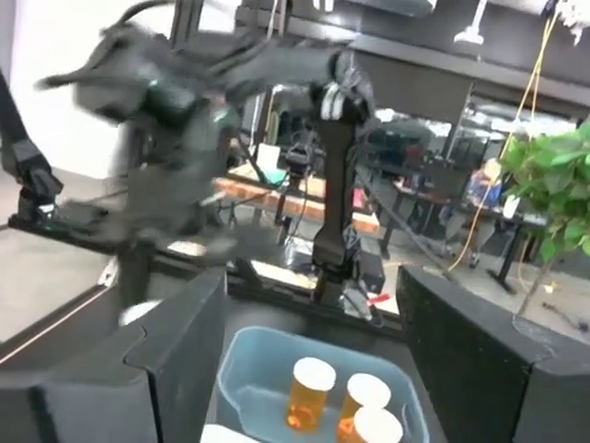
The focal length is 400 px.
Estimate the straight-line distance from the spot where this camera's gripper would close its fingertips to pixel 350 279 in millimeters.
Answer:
650

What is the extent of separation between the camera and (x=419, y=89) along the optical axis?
13.892ft

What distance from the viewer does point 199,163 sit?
33.6cm

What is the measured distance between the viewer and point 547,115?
4159mm

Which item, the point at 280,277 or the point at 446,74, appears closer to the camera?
the point at 280,277

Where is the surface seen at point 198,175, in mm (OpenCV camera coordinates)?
(-82, -39, 335)

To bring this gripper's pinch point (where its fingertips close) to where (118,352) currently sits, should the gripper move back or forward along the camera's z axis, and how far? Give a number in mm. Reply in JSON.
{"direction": "back", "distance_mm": 48}

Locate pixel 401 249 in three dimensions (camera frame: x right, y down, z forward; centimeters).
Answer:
(116.0, 30.0, 440.7)

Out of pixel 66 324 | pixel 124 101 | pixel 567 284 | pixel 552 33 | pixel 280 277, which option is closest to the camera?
pixel 124 101

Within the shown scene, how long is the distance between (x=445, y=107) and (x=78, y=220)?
4224mm

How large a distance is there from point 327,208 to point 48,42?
13.216 feet

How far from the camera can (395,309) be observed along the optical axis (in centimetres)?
79.6

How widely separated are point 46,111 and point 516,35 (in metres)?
4.675

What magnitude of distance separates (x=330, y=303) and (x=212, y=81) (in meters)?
0.501

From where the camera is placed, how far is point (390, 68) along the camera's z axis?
4.190m

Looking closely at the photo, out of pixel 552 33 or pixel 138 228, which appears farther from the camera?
pixel 552 33

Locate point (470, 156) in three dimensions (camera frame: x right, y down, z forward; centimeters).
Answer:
(189.1, -70.0, 434.6)

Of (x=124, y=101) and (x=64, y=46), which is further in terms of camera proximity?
(x=64, y=46)

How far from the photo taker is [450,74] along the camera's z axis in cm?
418.4

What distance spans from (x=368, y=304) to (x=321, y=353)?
11.04 inches

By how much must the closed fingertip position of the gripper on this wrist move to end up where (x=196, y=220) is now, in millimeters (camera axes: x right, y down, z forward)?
(-92, -18, 228)

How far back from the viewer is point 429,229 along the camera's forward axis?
438.0cm

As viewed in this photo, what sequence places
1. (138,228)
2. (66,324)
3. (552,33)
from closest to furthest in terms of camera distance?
(138,228)
(66,324)
(552,33)

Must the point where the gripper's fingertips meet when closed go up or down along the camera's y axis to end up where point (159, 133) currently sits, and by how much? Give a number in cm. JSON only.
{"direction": "up", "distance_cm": 9.0}

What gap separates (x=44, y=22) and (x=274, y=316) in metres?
4.089

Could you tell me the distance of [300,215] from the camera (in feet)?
5.633

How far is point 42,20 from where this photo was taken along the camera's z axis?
3486 millimetres
